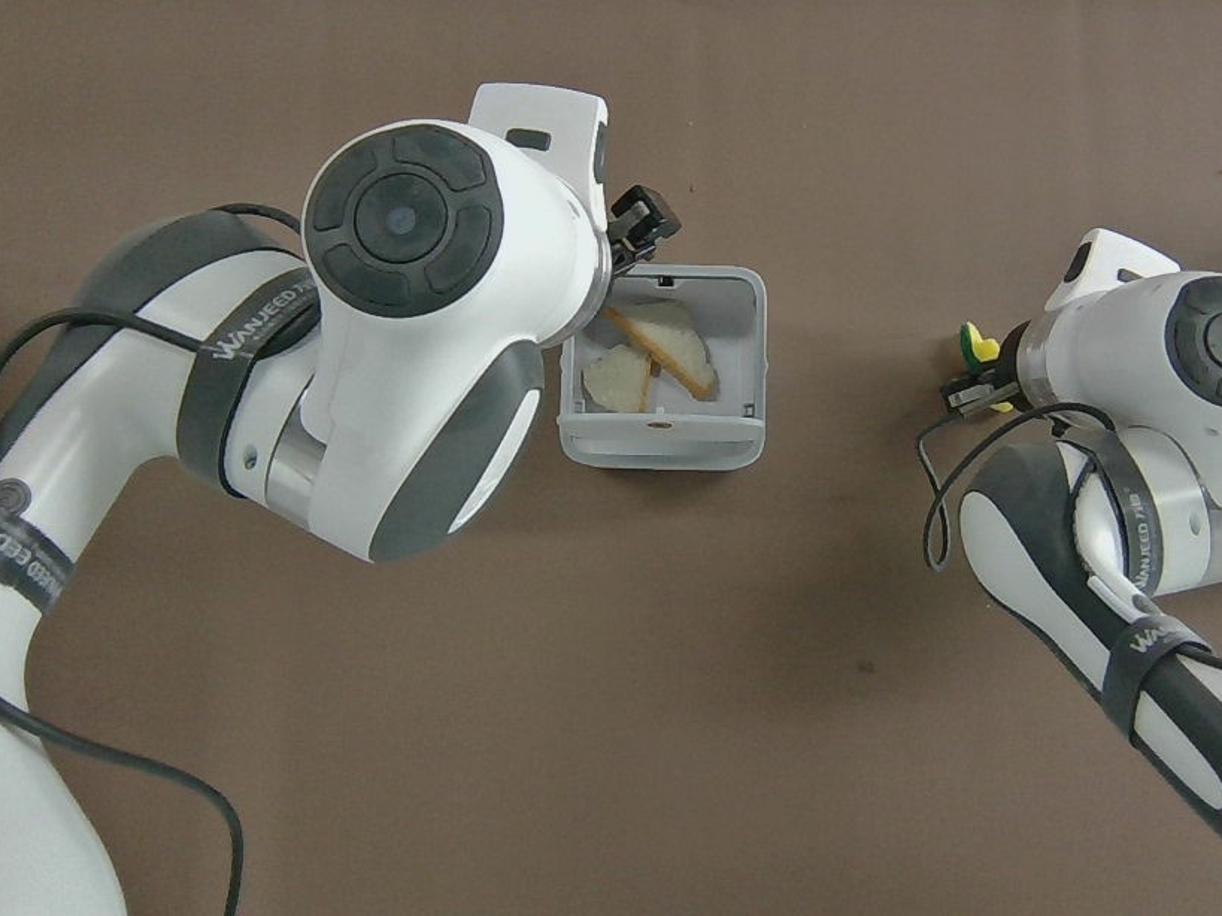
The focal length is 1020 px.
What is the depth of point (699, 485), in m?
0.867
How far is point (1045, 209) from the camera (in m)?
0.899
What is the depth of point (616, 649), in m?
0.849
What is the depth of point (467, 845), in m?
0.824
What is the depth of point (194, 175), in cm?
89.5
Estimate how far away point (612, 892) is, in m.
0.821
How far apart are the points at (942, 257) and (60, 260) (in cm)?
76.8
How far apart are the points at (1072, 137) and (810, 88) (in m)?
0.238
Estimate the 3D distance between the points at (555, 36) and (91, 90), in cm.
41.8
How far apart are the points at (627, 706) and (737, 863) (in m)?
0.151
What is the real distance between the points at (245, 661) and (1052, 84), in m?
0.857
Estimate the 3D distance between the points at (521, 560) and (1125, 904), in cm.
56.3
